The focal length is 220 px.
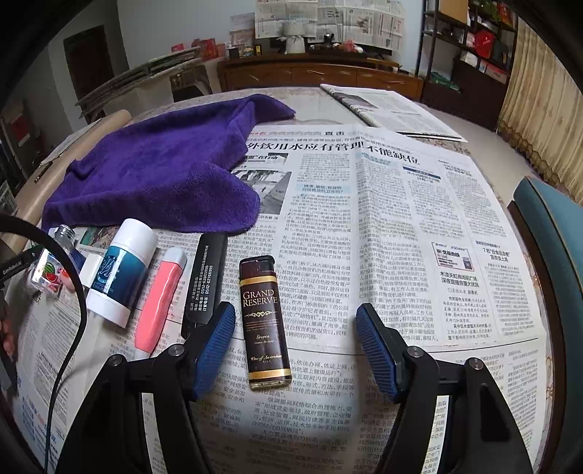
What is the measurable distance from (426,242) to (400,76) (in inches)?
81.12

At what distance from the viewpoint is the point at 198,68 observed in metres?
1.387

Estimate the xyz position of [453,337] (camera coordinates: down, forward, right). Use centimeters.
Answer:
(5.6, 10.9, 10.0)

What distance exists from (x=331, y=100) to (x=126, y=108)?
1.552m

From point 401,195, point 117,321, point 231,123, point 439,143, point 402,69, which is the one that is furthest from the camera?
point 402,69

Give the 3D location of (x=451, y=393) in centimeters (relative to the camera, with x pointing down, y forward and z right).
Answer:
(5.1, 5.3, 5.5)

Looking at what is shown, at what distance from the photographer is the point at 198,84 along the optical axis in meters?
1.505

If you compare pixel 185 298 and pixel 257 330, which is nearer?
pixel 257 330

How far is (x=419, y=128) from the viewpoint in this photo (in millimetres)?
277

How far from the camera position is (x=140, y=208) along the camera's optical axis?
159 millimetres

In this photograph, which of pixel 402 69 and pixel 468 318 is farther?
pixel 402 69

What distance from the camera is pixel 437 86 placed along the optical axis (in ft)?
4.428

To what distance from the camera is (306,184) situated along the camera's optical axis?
19.6 cm

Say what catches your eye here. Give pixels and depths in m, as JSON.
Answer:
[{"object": "lighter", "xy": [265, 323], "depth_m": 0.117}]

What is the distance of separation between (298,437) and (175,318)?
104mm

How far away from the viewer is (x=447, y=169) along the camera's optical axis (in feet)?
0.713

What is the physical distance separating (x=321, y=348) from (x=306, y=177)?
14.9 cm

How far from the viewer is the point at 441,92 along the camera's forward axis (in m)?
1.384
